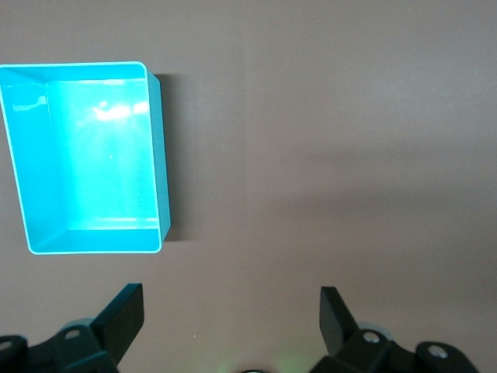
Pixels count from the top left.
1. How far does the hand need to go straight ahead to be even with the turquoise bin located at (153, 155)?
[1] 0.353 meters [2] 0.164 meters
1
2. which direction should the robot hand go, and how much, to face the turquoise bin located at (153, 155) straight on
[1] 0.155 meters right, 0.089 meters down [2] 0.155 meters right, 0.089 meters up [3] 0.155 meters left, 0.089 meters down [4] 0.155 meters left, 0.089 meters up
4
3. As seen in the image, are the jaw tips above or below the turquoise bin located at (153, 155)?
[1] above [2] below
2
